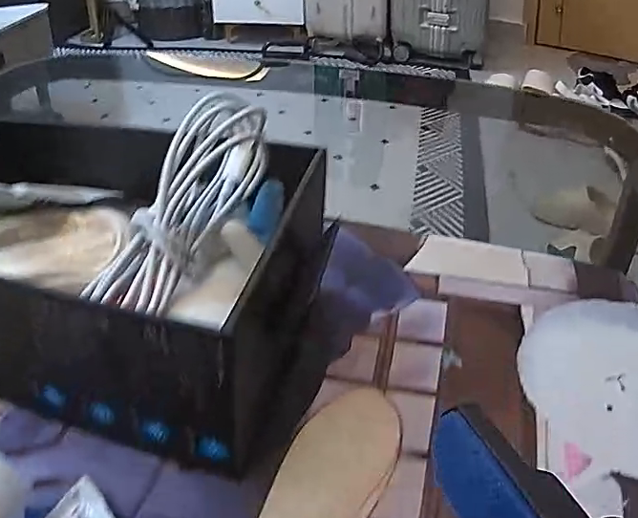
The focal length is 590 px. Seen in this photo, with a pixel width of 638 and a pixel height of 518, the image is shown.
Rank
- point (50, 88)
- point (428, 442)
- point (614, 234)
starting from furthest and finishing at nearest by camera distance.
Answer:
point (50, 88) > point (614, 234) > point (428, 442)

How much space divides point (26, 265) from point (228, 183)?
90mm

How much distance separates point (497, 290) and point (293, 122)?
0.25 metres

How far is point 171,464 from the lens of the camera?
0.20 metres

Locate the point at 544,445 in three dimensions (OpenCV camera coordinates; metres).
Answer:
(0.095, 0.074, 0.219)

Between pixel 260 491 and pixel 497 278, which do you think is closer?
pixel 260 491

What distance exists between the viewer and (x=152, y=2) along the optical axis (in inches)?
83.18

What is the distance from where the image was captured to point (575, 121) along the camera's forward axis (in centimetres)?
52.3

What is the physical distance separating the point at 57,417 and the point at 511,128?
430 millimetres

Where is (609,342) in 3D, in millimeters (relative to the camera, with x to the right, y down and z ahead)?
(148, 41, 267)

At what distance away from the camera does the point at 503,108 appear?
0.53 metres

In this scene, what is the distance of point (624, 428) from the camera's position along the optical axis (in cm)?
22.5

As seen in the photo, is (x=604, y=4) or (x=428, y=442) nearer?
(x=428, y=442)

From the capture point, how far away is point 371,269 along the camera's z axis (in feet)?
1.00

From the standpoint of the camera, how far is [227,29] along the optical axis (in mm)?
2127

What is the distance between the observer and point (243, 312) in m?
0.16

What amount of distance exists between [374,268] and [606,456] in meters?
0.15
